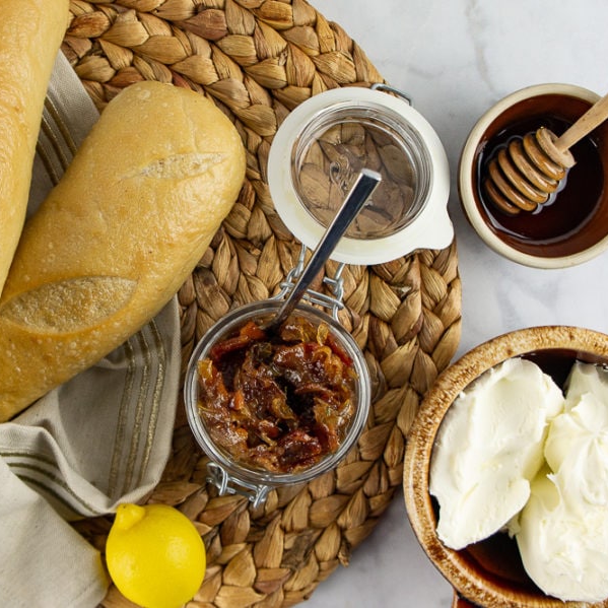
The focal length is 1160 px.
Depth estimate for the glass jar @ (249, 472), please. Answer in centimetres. 61.7 centimetres
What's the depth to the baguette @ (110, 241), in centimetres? 61.8 centimetres
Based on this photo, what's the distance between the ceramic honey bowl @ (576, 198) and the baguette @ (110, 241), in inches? 10.9 inches
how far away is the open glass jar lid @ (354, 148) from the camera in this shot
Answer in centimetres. 67.4 centimetres
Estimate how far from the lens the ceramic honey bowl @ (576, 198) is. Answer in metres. 0.685 metres
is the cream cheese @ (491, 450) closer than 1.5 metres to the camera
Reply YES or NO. YES
